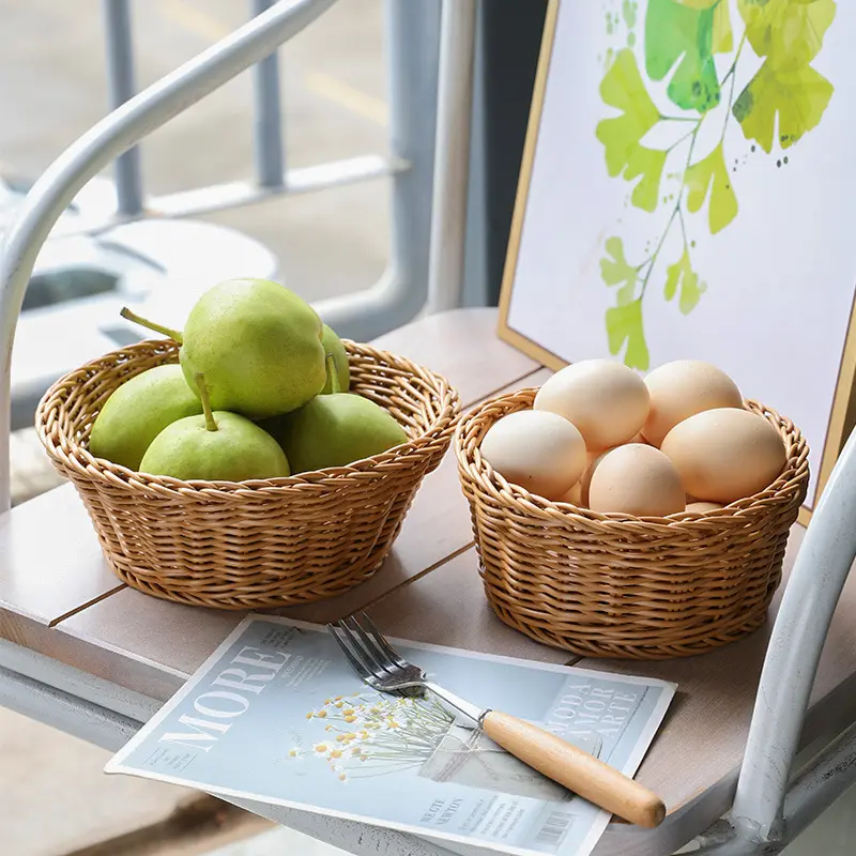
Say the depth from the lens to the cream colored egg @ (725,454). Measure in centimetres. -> Approximately 91.9 cm.
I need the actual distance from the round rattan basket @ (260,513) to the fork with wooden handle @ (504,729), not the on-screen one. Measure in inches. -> Close to 6.0 in.
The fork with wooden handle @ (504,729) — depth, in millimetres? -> I'd say 868 mm.
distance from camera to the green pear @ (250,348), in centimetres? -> 94.7 cm.
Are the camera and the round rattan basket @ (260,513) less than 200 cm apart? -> yes
